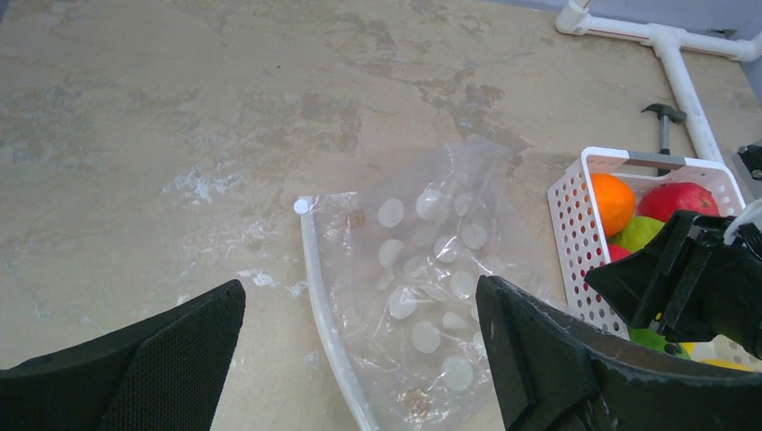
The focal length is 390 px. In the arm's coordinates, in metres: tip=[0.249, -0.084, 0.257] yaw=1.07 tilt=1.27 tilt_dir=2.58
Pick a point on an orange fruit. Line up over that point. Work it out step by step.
Orange fruit: at (615, 197)
Spot straight below the gripper: (326, 346)
Error right in the image: about 0.295 m
Error up in the image: about 0.154 m
Image right, in the arm's axes = (cos(yaw), sin(yaw)) = (cos(1.07), sin(1.07)) = (0.480, 0.877)
Image up, in the arm's axes = (-sin(yaw), cos(yaw)) = (-0.877, 0.480)
Move = error right * image right + error up * image up = 0.295 * (0.480, 0.877) + 0.154 * (-0.877, 0.480) = (0.007, 0.333) m
Goal = tip + move = (0.249, -0.084) + (0.007, 0.333) = (0.256, 0.249) m
Distance to move = sqrt(0.007^2 + 0.333^2) = 0.333 m
Lined up before moving (within 0.02 m)? 0.333 >= 0.02, so no
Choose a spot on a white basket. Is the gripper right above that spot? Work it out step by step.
White basket: at (580, 238)
Spot straight below the gripper: (326, 346)
Error right in the image: about 0.265 m
Error up in the image: about 0.115 m
Image right, in the arm's axes = (cos(yaw), sin(yaw)) = (cos(1.07), sin(1.07)) = (0.480, 0.877)
Image up, in the arm's axes = (-sin(yaw), cos(yaw)) = (-0.877, 0.480)
Move = error right * image right + error up * image up = 0.265 * (0.480, 0.877) + 0.115 * (-0.877, 0.480) = (0.026, 0.288) m
Goal = tip + move = (0.249, -0.084) + (0.026, 0.288) = (0.275, 0.204) m
Distance to move = sqrt(0.026^2 + 0.288^2) = 0.289 m
Lined up (within 0.02 m)? 0.289 >= 0.02, so no
